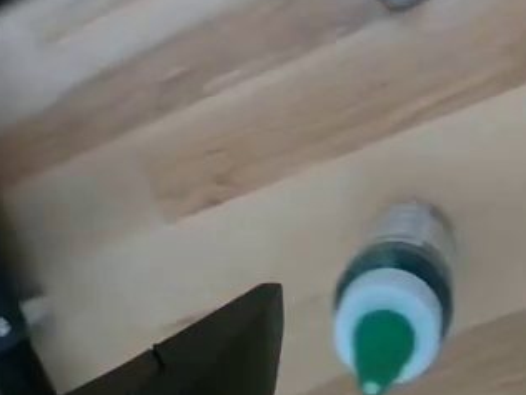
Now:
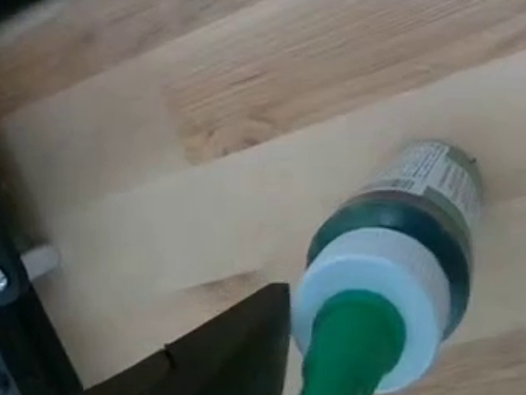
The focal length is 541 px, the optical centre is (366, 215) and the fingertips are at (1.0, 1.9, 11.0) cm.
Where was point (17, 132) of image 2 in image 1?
[18, 201]
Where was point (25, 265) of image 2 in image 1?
[24, 313]
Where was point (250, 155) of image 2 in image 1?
[216, 212]
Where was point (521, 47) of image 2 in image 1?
[420, 122]
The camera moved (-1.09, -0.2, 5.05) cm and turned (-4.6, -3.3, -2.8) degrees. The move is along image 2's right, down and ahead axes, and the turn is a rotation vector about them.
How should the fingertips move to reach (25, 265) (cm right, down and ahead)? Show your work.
In image 1: (24, 313)
Lens distortion: small
With the camera's turn undone = (24, 313) rotated by (4.6, 3.3, 2.8) degrees = (66, 251)
Parallax in x = 66 − 25 = 41 px
Pixels from centre = 66 − 366 = -300 px
Depth = (focal length × move right − pixels from centre × move ahead) ÷ parallax = (541 × (-1.09) − (-300) × 5.05) ÷ 41 = (-589.69 − (-1515)) ÷ 41 = 925.31 ÷ 41 = 22.6 cm
Right of the camera ≈ -14.4 cm
Down from the camera ≈ 2.1 cm
Offset = (right, down, depth) − fingertips = (-14.4, 2.1, 22.6) − (1.0, 1.9, 11.0) = (-15.4, 0.2, 11.6) cm
Would the fingertips close on that exact spot? no
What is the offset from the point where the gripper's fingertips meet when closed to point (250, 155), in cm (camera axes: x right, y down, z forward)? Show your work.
In image 1: (216, 212)
Lens distortion: small
With the camera's turn undone = (216, 212) rotated by (4.6, 3.3, 2.8) degrees = (250, 162)
Parallax in y = 162 − 155 = 7 px, too small to triangulate
Depth by eye ≈ 20.4 cm
Right of the camera = (x − centre x) × depth ÷ focal length = (250 − 366) × 20.4 ÷ 541 = -4.4 cm
Down from the camera = (y − centre y) × depth ÷ focal length = (155 − 215) × 20.4 ÷ 541 = -2.3 cm
Offset = (right, down, depth) − fingertips = (-4.4, -2.3, 20.4) − (1.0, 1.9, 11.0) = (-5.4, -4.2, 9.4) cm
Would the fingertips close on that exact spot? no
